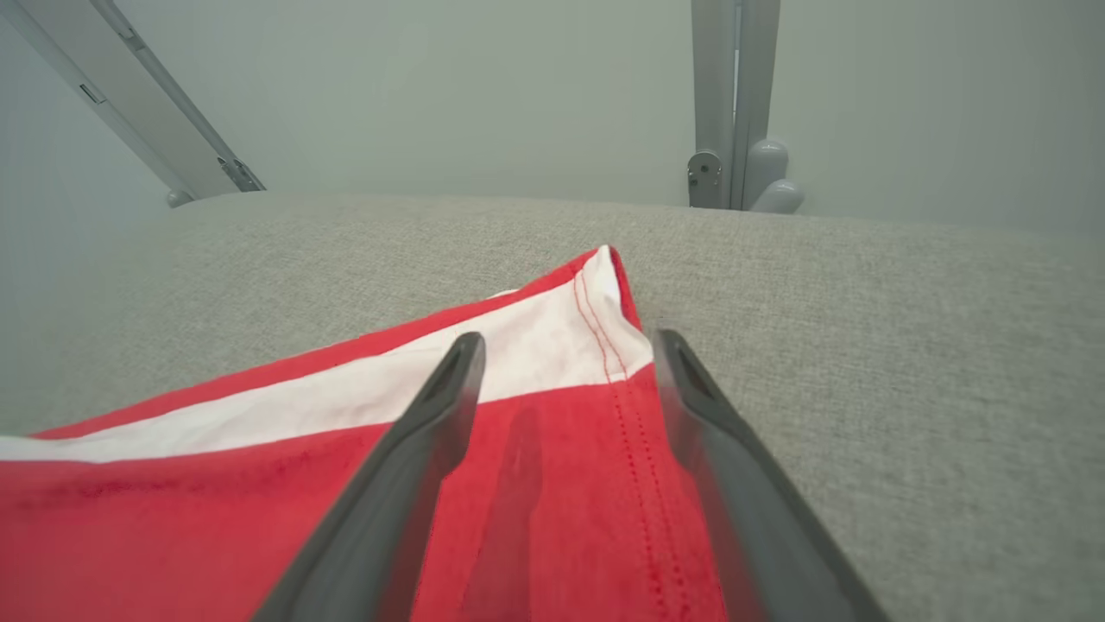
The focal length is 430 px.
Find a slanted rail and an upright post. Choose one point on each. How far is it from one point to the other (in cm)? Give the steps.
Slanted rail: pixel (130, 96), depth ≈ 77.1 cm
Upright post: pixel (724, 96), depth ≈ 41.9 cm
Gap across the image ≈ 100.0 cm
Depth gap = 77.1 − 41.9 = 35.2 cm
Straight-line distance = √(gap across the image² + depth gap²) = √(100.0² + 35.2²) = 106.0 cm
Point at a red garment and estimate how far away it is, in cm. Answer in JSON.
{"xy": [173, 517], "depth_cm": 13.2}
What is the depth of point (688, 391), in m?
0.083
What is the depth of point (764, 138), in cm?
44.1
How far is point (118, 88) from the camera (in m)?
0.750
